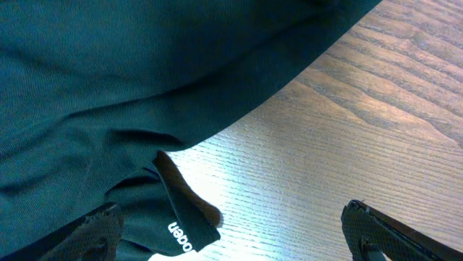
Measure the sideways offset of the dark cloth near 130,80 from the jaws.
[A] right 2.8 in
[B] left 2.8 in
B
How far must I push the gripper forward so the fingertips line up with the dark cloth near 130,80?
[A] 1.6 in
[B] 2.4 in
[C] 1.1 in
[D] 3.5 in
D
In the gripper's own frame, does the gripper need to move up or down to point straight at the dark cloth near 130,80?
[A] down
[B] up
B
